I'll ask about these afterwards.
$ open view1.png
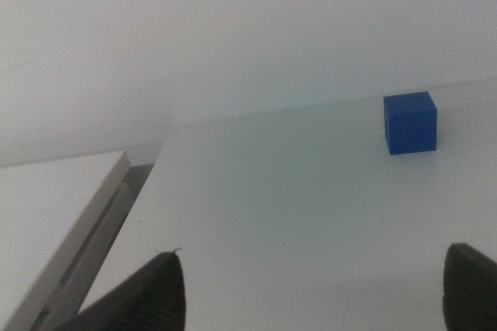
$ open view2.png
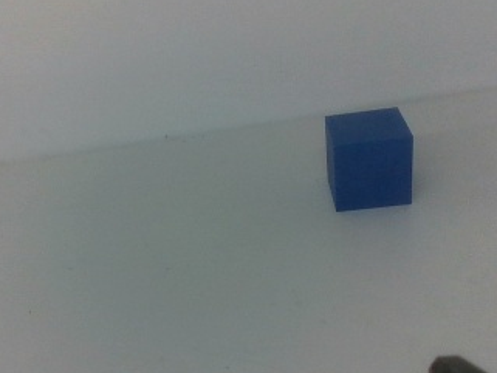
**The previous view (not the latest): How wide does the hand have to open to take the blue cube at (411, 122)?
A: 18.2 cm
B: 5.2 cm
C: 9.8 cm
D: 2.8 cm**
B

